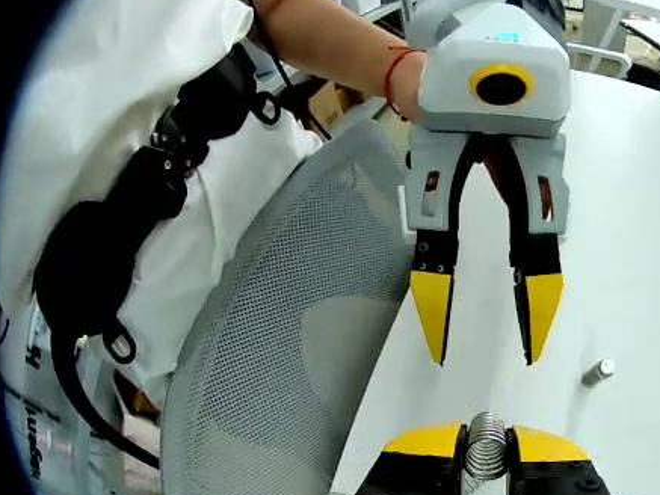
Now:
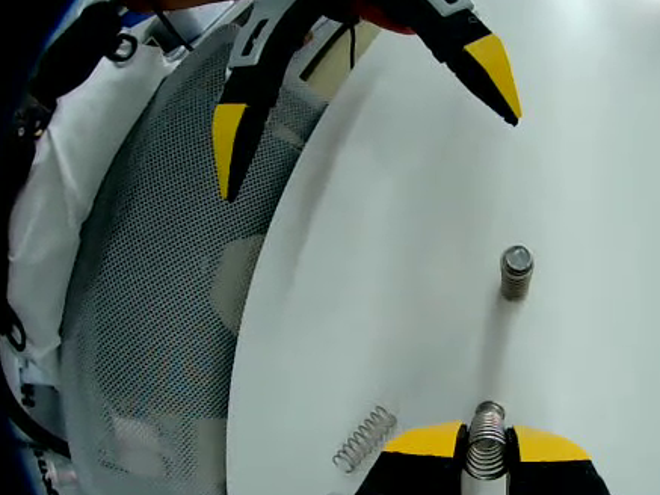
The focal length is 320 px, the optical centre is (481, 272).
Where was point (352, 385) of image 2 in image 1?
hidden
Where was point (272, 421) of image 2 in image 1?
hidden
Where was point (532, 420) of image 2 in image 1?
hidden
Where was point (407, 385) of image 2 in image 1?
hidden
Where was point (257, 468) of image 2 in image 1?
hidden
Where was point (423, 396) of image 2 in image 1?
hidden
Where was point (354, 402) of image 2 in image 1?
hidden
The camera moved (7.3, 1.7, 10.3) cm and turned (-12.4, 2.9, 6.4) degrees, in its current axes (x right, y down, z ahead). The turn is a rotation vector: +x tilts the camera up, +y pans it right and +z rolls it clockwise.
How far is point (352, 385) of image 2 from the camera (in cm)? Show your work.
Same point in image 1: hidden, so can't triangulate
Estimated depth ≈ 18.5 cm
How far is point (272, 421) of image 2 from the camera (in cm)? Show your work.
Same point in image 1: hidden, so can't triangulate
Estimated depth ≈ 17.8 cm
